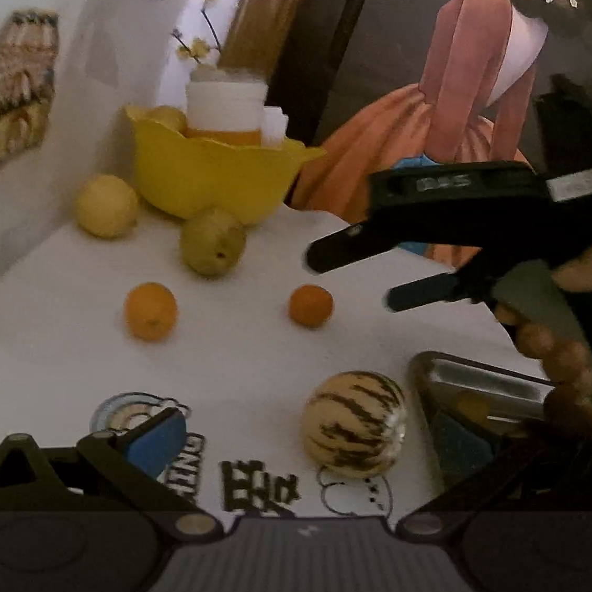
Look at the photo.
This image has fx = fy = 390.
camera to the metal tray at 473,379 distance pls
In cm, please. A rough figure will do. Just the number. 29
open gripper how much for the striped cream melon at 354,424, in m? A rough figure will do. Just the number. 0.05
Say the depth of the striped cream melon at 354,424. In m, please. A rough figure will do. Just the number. 0.16
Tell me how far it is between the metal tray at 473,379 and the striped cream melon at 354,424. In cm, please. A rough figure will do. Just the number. 18
